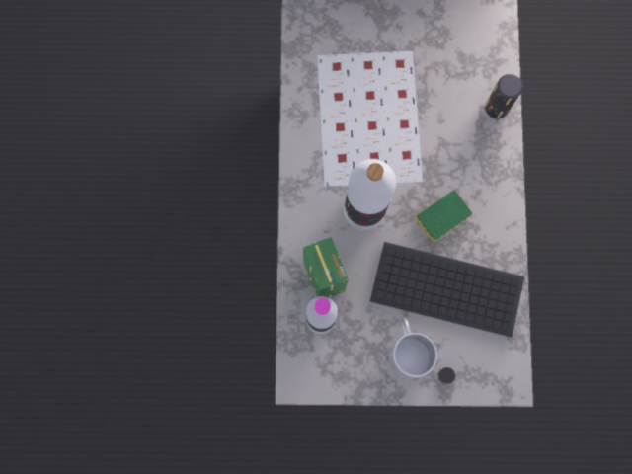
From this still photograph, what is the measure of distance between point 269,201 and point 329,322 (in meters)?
1.08

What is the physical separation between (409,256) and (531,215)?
992 mm

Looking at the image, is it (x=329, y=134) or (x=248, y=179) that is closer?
(x=329, y=134)

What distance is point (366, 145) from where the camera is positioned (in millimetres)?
1887

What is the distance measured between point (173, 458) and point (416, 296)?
43.05 inches

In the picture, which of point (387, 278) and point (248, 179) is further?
point (248, 179)

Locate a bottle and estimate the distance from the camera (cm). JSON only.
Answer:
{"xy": [368, 194], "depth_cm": 160.2}

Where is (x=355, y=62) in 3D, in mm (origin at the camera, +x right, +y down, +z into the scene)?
(86, -383, 1924)

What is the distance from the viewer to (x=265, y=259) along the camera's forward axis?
104.66 inches

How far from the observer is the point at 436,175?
187.6cm

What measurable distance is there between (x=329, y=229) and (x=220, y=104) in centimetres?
104.1

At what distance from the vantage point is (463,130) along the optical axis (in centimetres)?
189.6

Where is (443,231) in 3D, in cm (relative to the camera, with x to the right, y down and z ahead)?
(26.7, -1.1, 182.7)

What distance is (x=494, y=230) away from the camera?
1854mm

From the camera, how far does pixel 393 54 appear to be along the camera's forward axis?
1.93m

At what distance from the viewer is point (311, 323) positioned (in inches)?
65.89

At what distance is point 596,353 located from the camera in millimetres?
2611

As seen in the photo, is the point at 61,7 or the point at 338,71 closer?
the point at 338,71
